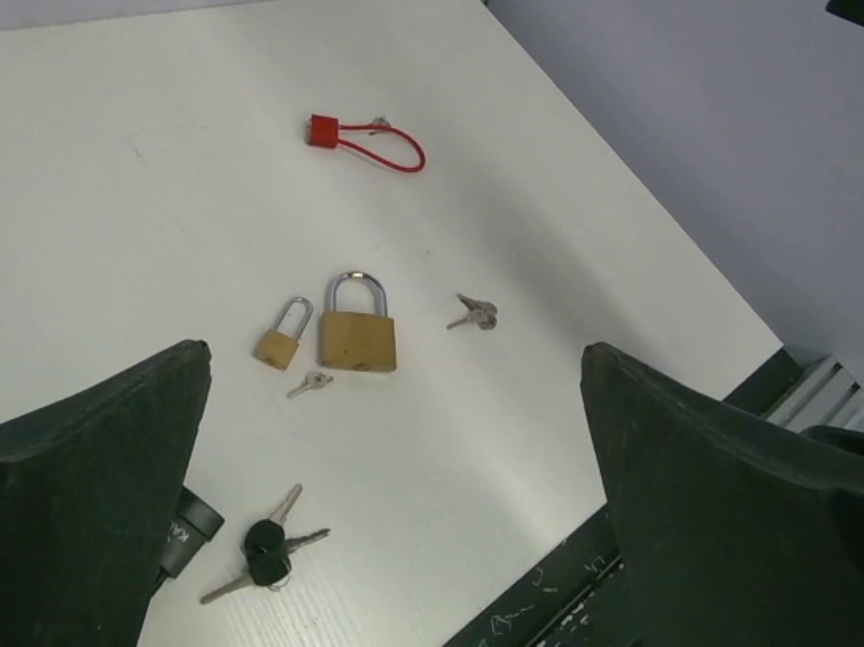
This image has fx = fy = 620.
gripper has to go left to reach the large padlock at <358, 332>? Return a boolean.

true

How far left/right must the TCP travel to sit in line with the black padlock at <185, 530>? Report lengths in m. No need to be exact.

left 0.15 metres

Project the fingertip-to-large padlock at <358, 332> vector onto the approach axis: how long is it? Report lengths in m. No need to be exact.

0.23 metres

how far is the black padlock at <185, 530> in front of gripper along the direction its pointing
Report lengths in m. No need to be exact.

0.05 metres

